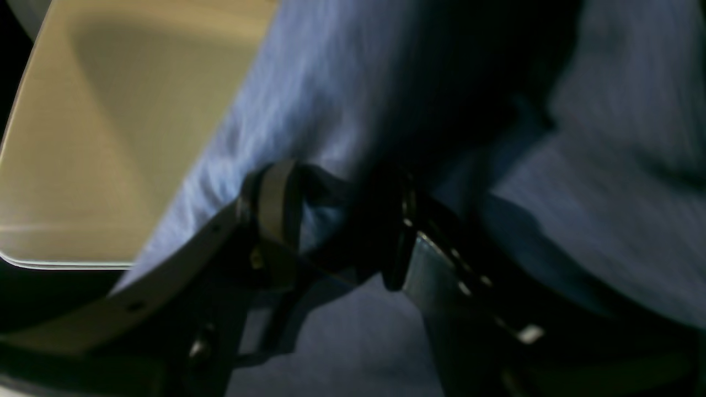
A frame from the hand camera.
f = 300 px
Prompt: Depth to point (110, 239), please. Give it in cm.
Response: approximately 39.8 cm

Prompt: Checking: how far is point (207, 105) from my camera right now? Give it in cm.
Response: approximately 47.6 cm

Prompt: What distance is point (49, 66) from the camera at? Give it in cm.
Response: approximately 43.1 cm

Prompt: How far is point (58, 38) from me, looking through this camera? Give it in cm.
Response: approximately 44.3 cm

